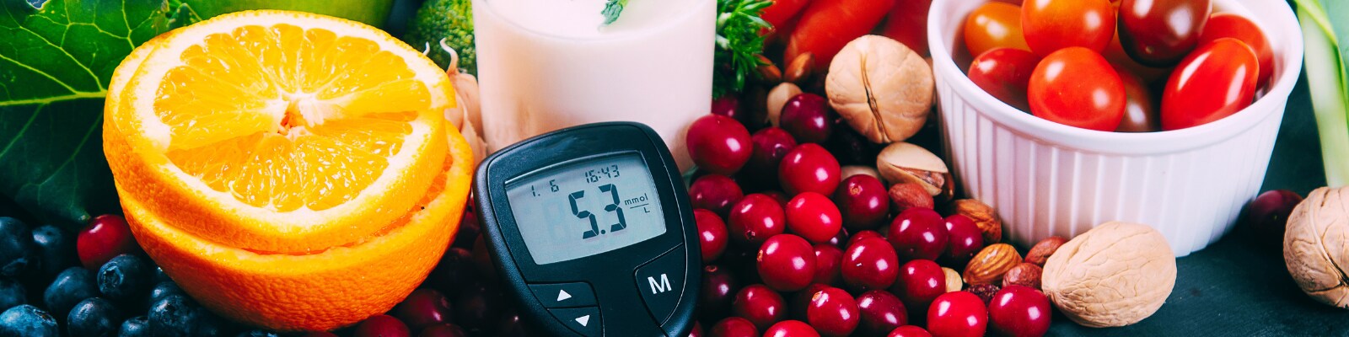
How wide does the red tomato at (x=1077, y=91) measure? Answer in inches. 1.0 inches.
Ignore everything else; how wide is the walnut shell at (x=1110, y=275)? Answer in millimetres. 35 millimetres.
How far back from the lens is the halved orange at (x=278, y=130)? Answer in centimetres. 38.2 centimetres.
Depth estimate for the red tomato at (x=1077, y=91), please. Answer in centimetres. 40.0 centimetres.
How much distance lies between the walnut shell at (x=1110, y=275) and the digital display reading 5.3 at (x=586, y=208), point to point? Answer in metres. 0.135 metres.
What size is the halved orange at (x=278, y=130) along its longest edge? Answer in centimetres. 8.3 centimetres.
